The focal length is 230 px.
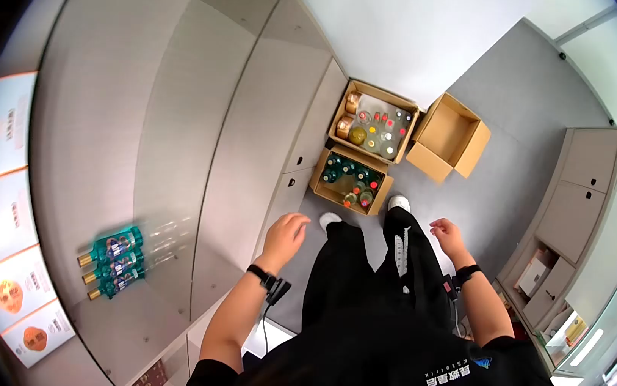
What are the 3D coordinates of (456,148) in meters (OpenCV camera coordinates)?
(0.838, -0.268, 1.130)

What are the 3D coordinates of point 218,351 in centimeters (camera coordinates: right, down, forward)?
(-16.9, 28.1, 32.7)

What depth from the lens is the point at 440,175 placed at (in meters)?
1.113

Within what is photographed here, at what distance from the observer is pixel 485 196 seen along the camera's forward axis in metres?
1.127

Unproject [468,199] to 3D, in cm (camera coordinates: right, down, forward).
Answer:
(94.0, 2.7, 113.9)

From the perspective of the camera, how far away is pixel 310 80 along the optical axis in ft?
2.430

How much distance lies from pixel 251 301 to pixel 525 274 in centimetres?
178.4

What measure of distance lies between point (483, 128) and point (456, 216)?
54.0 centimetres

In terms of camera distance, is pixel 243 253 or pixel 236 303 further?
pixel 243 253

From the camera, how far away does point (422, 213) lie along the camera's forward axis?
127.2 centimetres

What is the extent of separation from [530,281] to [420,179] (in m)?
1.105

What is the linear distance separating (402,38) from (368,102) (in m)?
0.451

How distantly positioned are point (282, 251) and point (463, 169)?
3.695ft

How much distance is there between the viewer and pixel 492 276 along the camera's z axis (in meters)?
1.252

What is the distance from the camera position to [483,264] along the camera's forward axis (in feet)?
4.021

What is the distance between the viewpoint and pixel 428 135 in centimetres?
106.5

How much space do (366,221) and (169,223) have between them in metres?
1.093

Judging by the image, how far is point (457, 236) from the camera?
500 millimetres

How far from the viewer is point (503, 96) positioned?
110.1 cm
